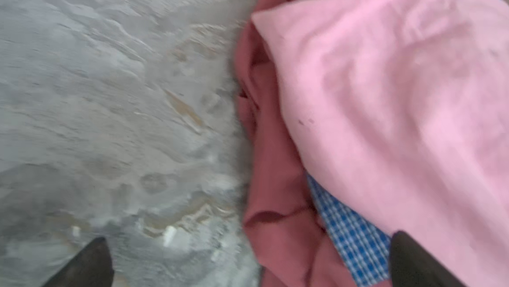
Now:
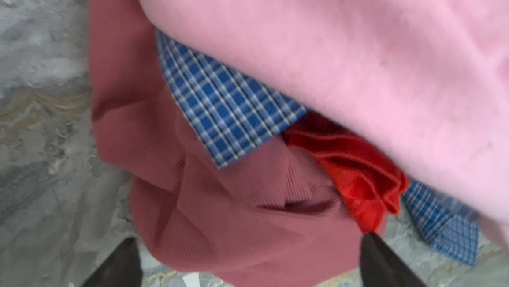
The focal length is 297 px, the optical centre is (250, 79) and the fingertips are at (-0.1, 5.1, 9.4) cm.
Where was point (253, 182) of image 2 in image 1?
out of view
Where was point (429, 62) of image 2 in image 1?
[502, 254]
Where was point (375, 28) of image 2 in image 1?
[467, 224]
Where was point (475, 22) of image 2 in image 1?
out of view
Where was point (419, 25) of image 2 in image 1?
[496, 232]
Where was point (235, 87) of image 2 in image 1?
[370, 235]
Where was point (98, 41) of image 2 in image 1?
[262, 174]
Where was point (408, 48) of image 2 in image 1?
[488, 242]
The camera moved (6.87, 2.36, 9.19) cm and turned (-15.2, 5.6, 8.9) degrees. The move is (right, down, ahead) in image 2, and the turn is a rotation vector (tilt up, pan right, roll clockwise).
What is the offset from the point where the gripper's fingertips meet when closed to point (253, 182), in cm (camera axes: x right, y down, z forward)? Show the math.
Match in image 1: out of view, so can't triangulate
Depth ≈ 13.1 cm
Right of the camera ≈ 0.1 cm
Down from the camera ≈ 4.2 cm
Offset = (right, down, depth) − fingertips = (0.1, 4.2, 13.1) − (-0.1, 5.1, 9.4) = (0.2, -0.9, 3.7) cm
Would the fingertips close on that exact spot? no
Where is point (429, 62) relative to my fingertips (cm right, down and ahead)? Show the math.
Match in image 1: (502, 254)
Lens distortion: small, but non-square pixels can throw off triangulation
Depth ≈ 8.3 cm
Right of the camera = (x − centre x) × depth / focal length = (429 − 250) × 8.3 / 297 = 5.0 cm
Down from the camera = (y − centre y) × depth / focal length = (62 − 79) × 8.3 / 297 = -0.5 cm
Offset = (right, down, depth) − fingertips = (5.0, -0.5, 8.3) − (-0.1, 5.1, 9.4) = (5.1, -5.6, -1.1) cm
Would the fingertips close on that exact spot? no
